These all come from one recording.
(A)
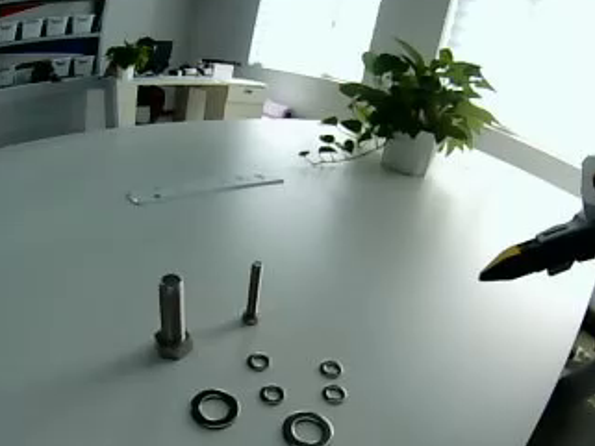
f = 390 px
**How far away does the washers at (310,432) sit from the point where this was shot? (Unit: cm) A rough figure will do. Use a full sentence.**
From where the picture was taken, the washers at (310,432) are about 25 centimeters away.

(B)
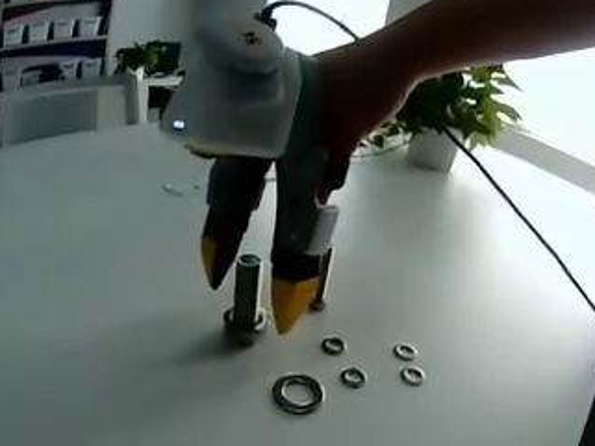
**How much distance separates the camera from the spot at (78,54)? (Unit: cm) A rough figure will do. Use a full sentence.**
In camera coordinates, the spot at (78,54) has a depth of 430 centimeters.

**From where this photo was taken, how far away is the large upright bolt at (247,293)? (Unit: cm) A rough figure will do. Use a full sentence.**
The depth of the large upright bolt at (247,293) is 28 centimeters.

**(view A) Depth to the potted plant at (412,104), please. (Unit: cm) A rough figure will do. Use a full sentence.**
The scene depth at the potted plant at (412,104) is 95 centimeters.

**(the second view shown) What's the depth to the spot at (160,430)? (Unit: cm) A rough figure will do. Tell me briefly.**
The spot at (160,430) sits 20 centimeters from the camera.

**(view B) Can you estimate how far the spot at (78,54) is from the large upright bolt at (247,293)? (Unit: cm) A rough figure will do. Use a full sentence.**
The direct distance between the large upright bolt at (247,293) and the spot at (78,54) works out to 548 centimeters.

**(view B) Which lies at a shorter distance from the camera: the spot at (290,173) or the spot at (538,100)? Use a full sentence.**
Of the spot at (290,173) and the spot at (538,100), the shallower in depth is the spot at (290,173).

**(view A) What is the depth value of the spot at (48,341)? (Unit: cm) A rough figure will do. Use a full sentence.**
The spot at (48,341) has a depth from the camera of 28 centimeters.

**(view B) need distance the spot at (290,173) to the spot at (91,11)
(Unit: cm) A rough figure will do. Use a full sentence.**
The actual distance between the spot at (290,173) and the spot at (91,11) is close to 561 centimeters.

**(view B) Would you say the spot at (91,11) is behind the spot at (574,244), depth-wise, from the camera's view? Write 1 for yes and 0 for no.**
1

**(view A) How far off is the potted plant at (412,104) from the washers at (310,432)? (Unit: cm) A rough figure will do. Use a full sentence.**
The actual distance between the washers at (310,432) and the potted plant at (412,104) is close to 88 centimeters.

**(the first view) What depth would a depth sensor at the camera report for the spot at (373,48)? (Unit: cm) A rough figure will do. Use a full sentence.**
The range from the camera to the spot at (373,48) is 306 centimeters.

